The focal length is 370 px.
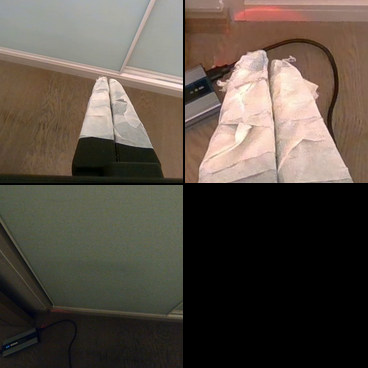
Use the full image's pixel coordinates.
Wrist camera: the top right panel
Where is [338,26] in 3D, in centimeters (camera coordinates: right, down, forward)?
(14.0, -15.0, 87.3)

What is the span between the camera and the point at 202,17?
0.828m

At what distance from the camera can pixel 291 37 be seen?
0.860 metres

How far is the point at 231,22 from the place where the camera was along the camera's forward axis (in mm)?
871

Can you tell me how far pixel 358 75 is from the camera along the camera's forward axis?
2.710 feet

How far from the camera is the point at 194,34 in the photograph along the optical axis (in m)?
0.862

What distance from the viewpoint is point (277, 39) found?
857 mm

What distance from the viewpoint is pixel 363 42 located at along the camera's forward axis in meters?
0.858

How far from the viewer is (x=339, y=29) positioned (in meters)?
0.871

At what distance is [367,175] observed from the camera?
0.743 metres

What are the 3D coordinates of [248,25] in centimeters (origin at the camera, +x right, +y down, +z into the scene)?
(-6.9, -15.6, 87.1)
